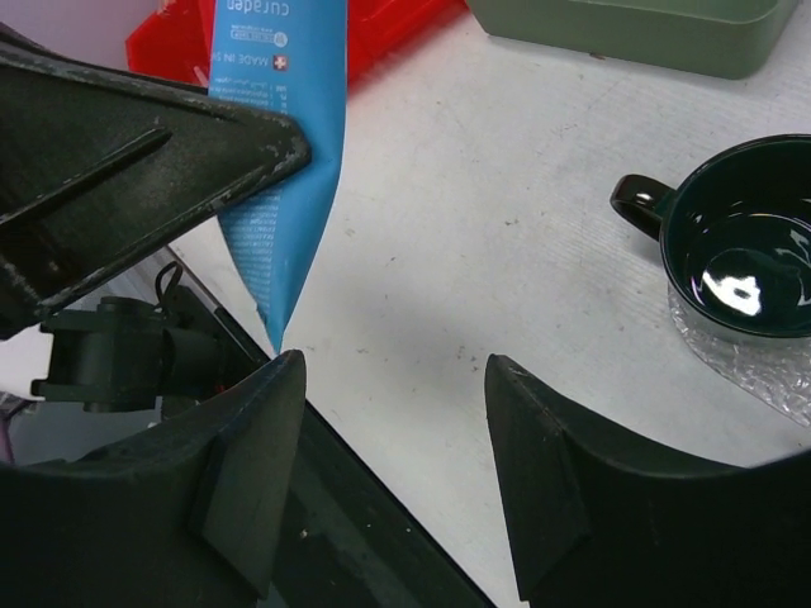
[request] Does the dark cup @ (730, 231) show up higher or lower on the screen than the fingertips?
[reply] Higher.
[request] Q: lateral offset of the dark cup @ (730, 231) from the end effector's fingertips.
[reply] Right 189 mm.
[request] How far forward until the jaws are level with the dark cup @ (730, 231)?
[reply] About 130 mm.
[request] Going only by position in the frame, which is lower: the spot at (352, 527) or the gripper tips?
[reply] The spot at (352, 527).
